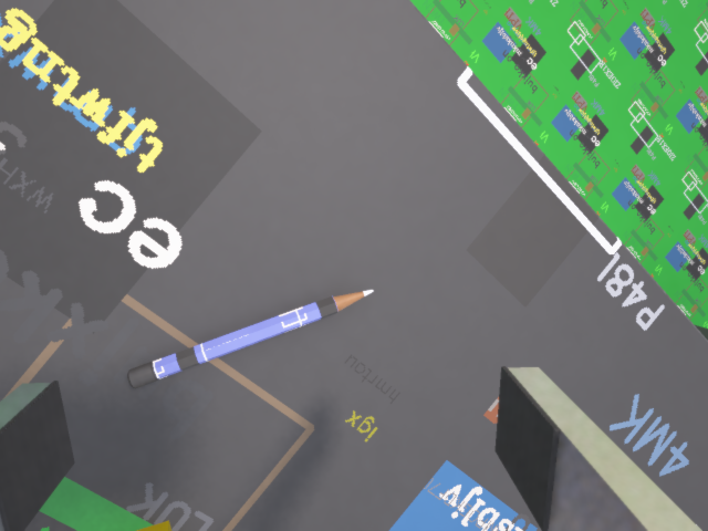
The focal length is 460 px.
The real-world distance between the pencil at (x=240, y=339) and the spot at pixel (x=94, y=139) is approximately nine centimetres.
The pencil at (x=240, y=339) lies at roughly eighteen centimetres from the camera.
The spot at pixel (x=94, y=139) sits sixteen centimetres from the camera.
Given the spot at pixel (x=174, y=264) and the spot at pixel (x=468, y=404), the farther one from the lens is the spot at pixel (x=468, y=404).
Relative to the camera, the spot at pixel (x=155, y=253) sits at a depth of seventeen centimetres.
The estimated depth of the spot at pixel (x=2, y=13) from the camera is fourteen centimetres.
